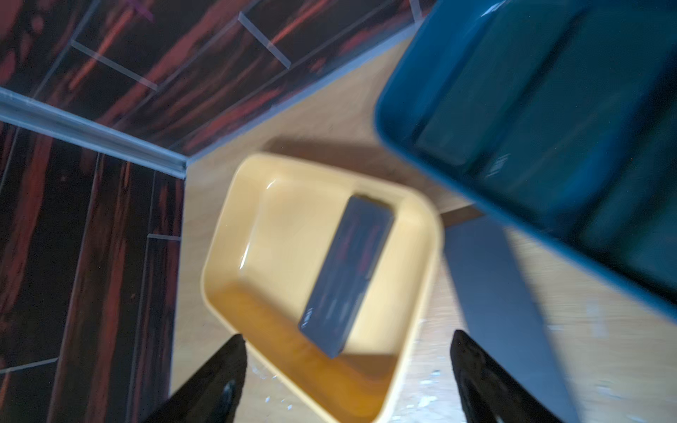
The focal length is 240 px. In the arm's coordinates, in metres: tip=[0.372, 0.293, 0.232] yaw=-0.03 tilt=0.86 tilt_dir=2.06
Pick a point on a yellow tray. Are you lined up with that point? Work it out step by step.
Yellow tray: at (287, 196)
Going straight down, the gripper lands at: (441, 299)
Error right in the image ~ -0.243 m
Error up in the image ~ 0.153 m
Image right, in the arm's axes = (cos(yaw), sin(yaw)) = (cos(-0.03), sin(-0.03)) = (1.000, -0.030)
Image up, in the arm's axes = (-sin(yaw), cos(yaw)) = (0.030, 1.000)
Move = error right * image right + error up * image up = -0.243 * (1.000, -0.030) + 0.153 * (0.030, 1.000) = (-0.238, 0.160) m
Target = tip + move = (0.372, 0.293) + (-0.238, 0.160) = (0.134, 0.453) m
Distance to move = sqrt((-0.238)**2 + 0.160**2) = 0.287 m
Lined up (within 0.02 m)? 0.287 >= 0.02, so no
